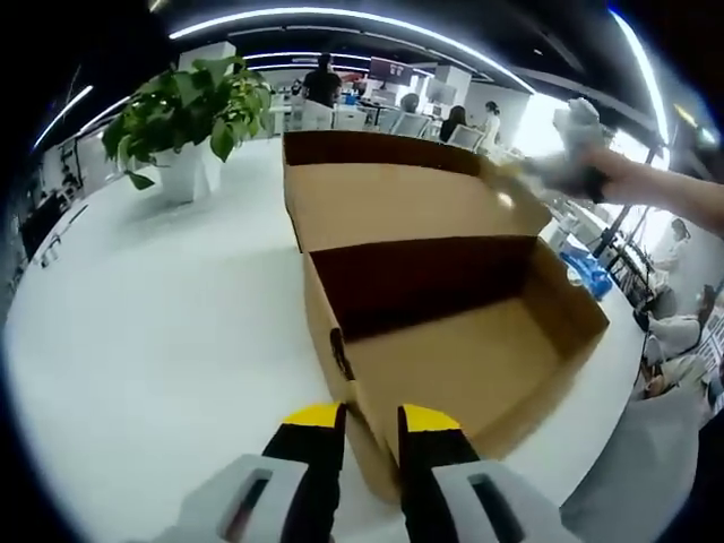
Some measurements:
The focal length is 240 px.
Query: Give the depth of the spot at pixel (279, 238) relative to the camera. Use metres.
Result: Roughly 0.304 m.
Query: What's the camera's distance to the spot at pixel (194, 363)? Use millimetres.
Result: 166 mm or so.
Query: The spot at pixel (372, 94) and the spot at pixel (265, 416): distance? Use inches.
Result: Roughly 134.5 in in a straight line.
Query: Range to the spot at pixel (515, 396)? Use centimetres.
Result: About 18.4 cm from the camera.
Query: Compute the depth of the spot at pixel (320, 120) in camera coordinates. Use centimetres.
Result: The spot at pixel (320, 120) sits about 201.9 cm away.
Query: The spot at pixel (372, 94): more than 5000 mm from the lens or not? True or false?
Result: False.
